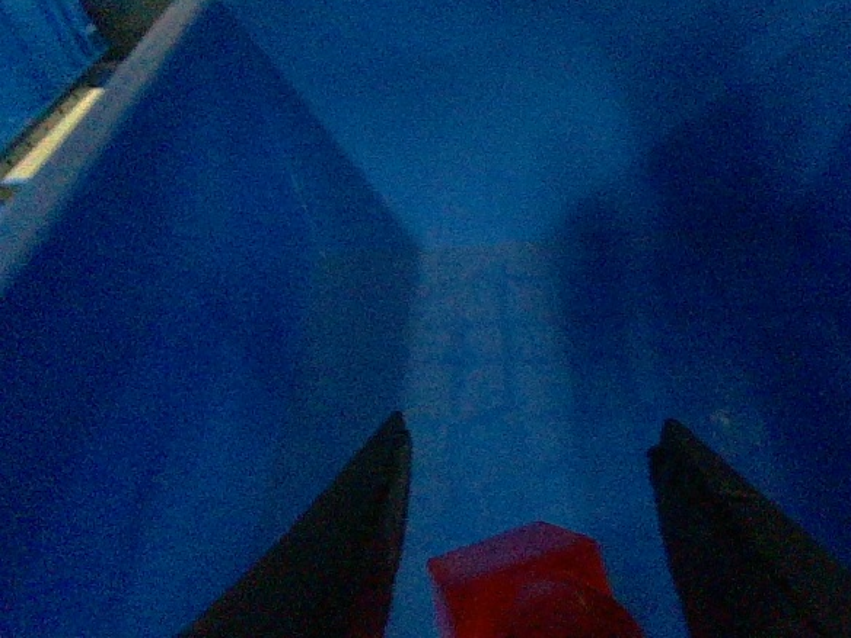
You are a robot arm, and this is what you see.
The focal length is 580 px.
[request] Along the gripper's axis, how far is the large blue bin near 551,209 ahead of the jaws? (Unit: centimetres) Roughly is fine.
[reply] 27
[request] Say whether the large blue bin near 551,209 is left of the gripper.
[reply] No.
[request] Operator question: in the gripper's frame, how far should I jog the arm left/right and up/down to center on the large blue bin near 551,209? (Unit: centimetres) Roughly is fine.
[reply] 4 to the right, 6 down
